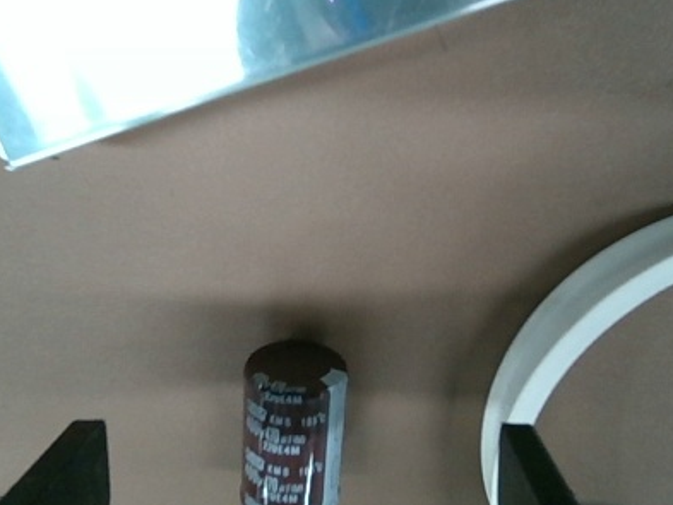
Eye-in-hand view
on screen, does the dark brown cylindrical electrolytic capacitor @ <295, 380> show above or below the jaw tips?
Above.
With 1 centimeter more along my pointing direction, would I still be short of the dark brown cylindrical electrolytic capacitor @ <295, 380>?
Yes.
